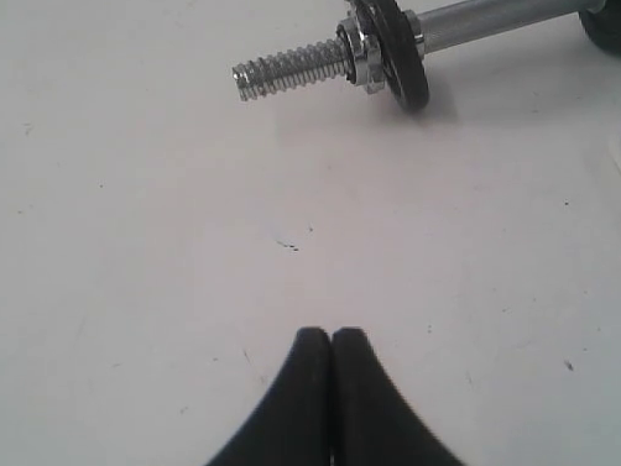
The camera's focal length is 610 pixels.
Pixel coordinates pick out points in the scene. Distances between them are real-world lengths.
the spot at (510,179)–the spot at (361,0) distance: 13.8 cm.
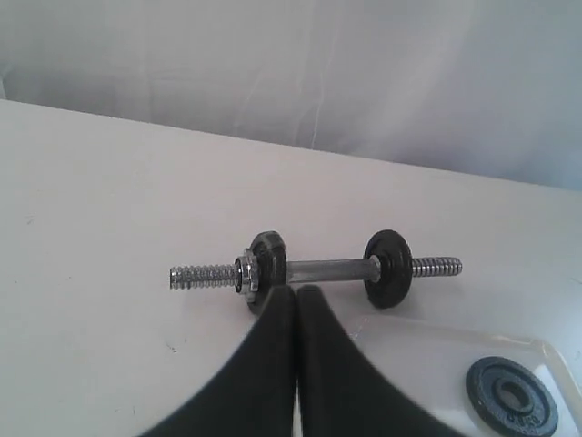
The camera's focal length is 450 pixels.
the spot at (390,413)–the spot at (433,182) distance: 81.1 cm.
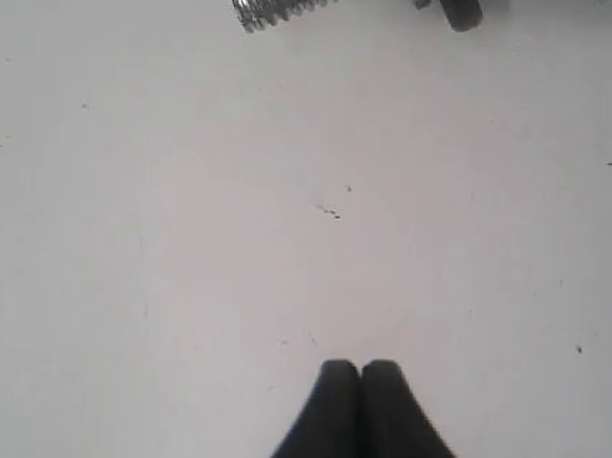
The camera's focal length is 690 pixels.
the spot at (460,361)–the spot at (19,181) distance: 27.0 cm.
